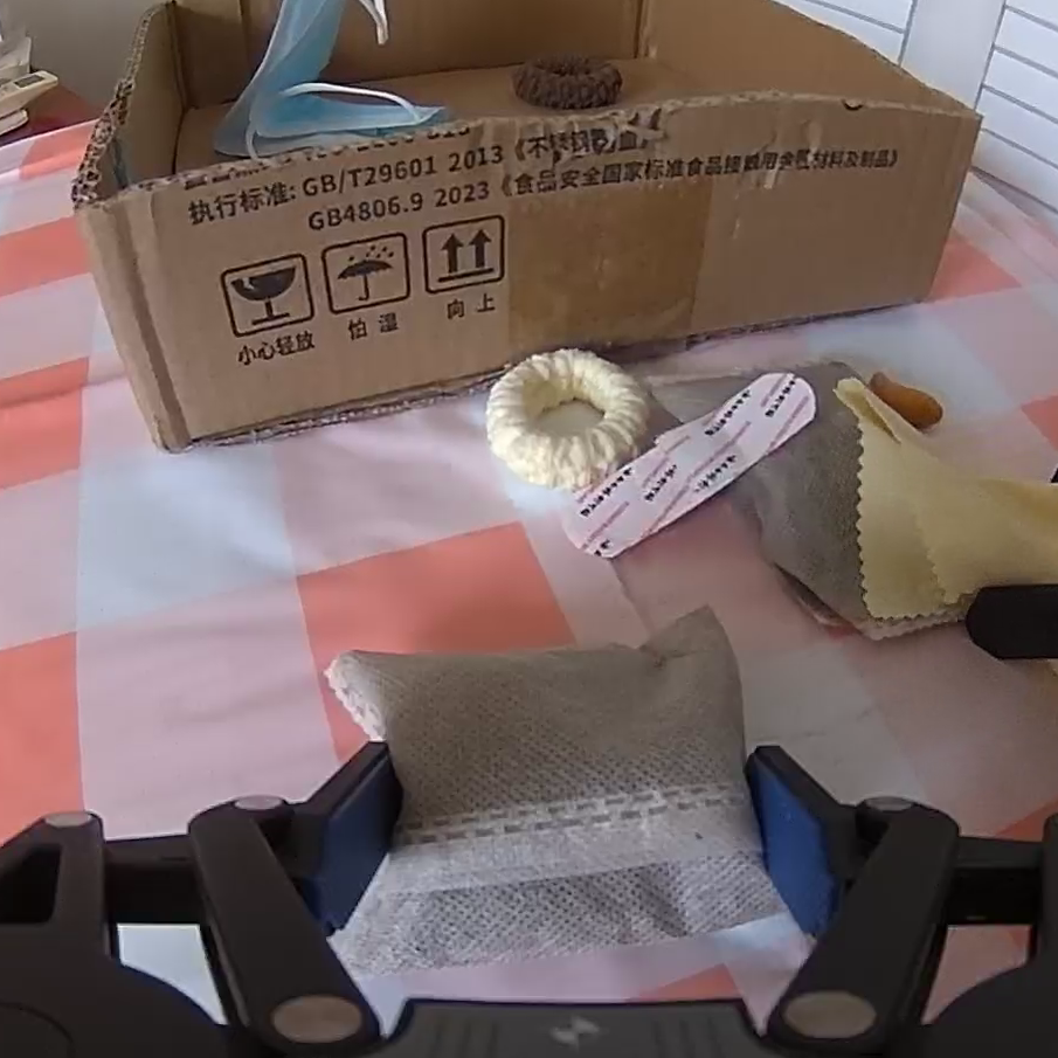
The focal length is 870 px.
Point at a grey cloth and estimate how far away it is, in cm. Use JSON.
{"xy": [573, 786], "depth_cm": 13.4}
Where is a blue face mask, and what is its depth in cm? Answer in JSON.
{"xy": [281, 111], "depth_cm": 29.1}
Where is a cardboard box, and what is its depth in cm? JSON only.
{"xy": [768, 174], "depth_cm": 21.4}
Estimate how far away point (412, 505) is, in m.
0.210
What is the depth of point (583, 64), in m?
0.353
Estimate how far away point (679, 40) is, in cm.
37.6
